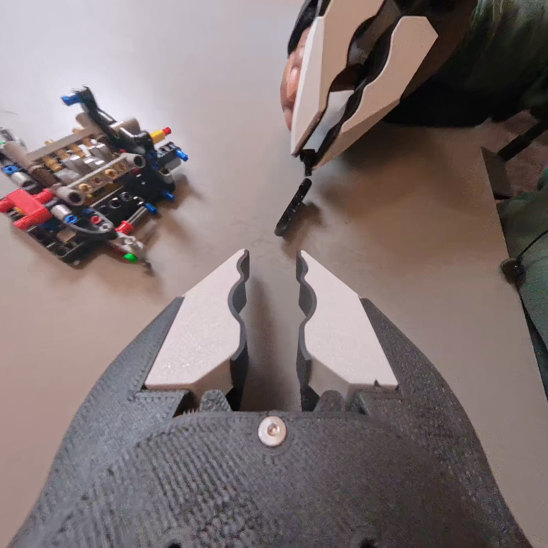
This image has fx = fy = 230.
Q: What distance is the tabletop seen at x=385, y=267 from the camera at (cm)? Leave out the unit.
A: 18.6
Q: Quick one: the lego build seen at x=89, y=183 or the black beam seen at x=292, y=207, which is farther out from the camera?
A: black beam
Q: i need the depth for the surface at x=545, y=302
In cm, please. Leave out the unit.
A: 17.9
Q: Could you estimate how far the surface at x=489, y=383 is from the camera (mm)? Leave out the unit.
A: 165
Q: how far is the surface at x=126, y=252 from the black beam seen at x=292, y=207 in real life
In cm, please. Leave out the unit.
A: 11.3
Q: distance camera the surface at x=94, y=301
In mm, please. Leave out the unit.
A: 138
